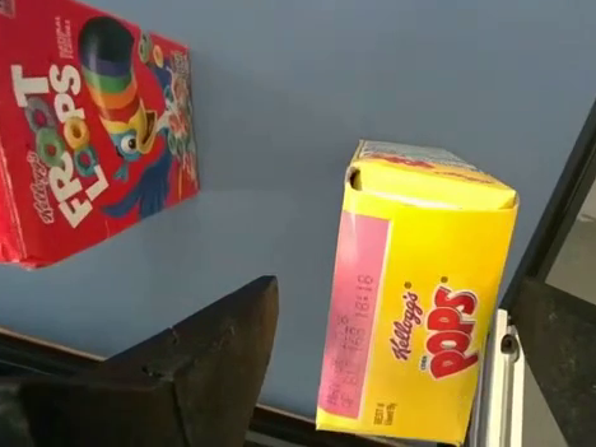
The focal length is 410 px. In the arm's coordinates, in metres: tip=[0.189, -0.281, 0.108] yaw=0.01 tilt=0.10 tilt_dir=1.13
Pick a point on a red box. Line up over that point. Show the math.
Red box: pixel (73, 154)
Spot straight below the gripper: (396, 294)
Offset right in the image: about -0.090 m
Offset up in the image: about 0.036 m
Image right, in the arm's axes = (cos(yaw), sin(yaw)) = (cos(0.01), sin(0.01)) = (1.000, 0.010)
Image up, in the arm's axes = (-sin(yaw), cos(yaw)) = (-0.010, 1.000)
Move = offset right * image right + offset up * image up = -0.090 * (1.000, 0.010) + 0.036 * (-0.010, 1.000) = (-0.090, 0.035) m
Goal = tip + move = (0.189, -0.281) + (-0.090, 0.035) = (0.099, -0.246) m
Distance to move = sqrt((-0.090)^2 + 0.035^2) = 0.097 m
Lined up before the move (within 0.02 m)? 0.097 >= 0.02, so no
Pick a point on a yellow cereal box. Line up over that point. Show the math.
Yellow cereal box: pixel (429, 210)
Spot straight below the gripper: (396, 294)
Offset right in the image: about 0.006 m
Offset up in the image: about 0.025 m
Image right, in the arm's axes = (cos(yaw), sin(yaw)) = (cos(0.01), sin(0.01)) = (1.000, 0.010)
Image up, in the arm's axes = (-sin(yaw), cos(yaw)) = (-0.010, 1.000)
Move = offset right * image right + offset up * image up = 0.006 * (1.000, 0.010) + 0.025 * (-0.010, 1.000) = (0.006, 0.025) m
Goal = tip + move = (0.189, -0.281) + (0.006, 0.025) = (0.195, -0.256) m
Distance to move = sqrt(0.006^2 + 0.025^2) = 0.026 m
Lined up before the move (within 0.02 m)? 0.026 >= 0.02, so no
